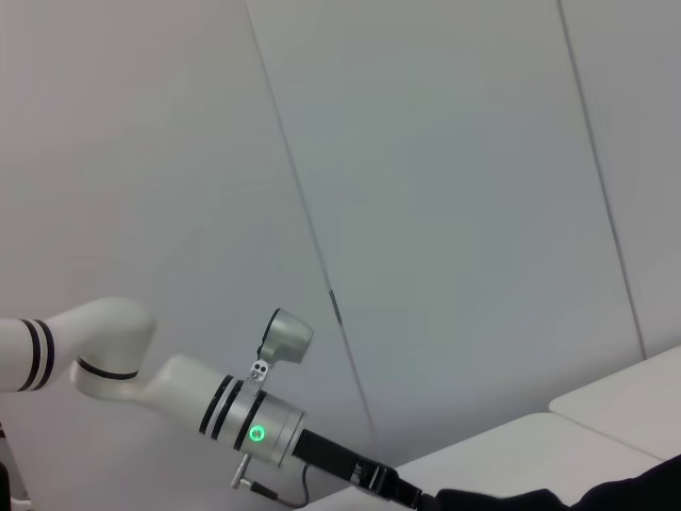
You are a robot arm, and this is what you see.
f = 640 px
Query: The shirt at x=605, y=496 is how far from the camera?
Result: 0.572 metres
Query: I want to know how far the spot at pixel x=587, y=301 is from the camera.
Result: 0.893 metres
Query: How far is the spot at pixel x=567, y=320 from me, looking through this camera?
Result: 0.891 metres
